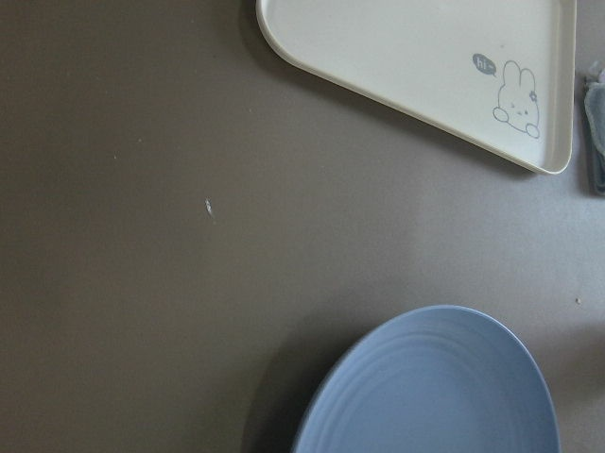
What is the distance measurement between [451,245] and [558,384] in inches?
6.44

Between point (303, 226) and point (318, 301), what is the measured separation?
0.048 meters

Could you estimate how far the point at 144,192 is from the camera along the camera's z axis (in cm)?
23.7

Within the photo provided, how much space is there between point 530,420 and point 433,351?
0.105 m

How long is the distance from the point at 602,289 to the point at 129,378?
42.0cm

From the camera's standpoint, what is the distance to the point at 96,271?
22.3 cm

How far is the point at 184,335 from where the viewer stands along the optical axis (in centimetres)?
23.9

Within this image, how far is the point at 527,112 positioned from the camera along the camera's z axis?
1.272 feet

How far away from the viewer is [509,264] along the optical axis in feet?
1.182

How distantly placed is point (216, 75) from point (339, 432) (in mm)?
229

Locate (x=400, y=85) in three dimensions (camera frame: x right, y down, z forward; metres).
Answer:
(0.072, -0.106, 0.324)

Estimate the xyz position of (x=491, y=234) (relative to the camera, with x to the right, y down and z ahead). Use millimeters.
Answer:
(152, 5, 354)

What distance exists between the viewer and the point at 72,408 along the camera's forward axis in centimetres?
21.1

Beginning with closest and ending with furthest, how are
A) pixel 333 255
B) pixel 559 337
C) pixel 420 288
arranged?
pixel 333 255
pixel 420 288
pixel 559 337

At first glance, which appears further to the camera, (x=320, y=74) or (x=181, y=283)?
(x=320, y=74)

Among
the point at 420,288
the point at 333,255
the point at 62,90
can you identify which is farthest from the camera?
the point at 420,288

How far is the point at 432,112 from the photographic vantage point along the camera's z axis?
13.17 inches

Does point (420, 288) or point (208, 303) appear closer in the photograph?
point (208, 303)

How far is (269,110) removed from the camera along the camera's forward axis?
0.905ft

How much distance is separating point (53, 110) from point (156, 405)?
6.31 inches

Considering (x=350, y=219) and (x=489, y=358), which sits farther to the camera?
(x=489, y=358)

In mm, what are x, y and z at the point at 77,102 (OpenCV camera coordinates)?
(-116, -65, 227)

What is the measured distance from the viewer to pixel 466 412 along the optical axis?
1.040ft
